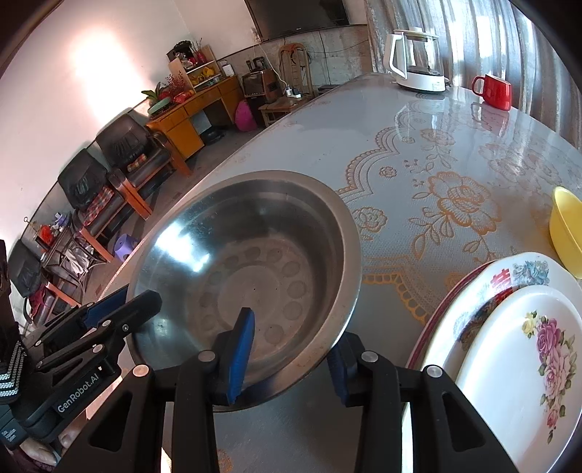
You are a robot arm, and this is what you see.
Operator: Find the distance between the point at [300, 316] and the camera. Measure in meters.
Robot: 0.153 m
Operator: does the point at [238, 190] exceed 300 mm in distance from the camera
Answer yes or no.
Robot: no
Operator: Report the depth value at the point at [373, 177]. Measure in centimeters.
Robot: 21.5 cm
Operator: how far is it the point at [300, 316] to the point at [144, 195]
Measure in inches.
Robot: 105.6 in
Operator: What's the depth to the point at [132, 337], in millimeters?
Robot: 120 mm
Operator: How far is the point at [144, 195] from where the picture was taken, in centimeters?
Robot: 215.8 cm
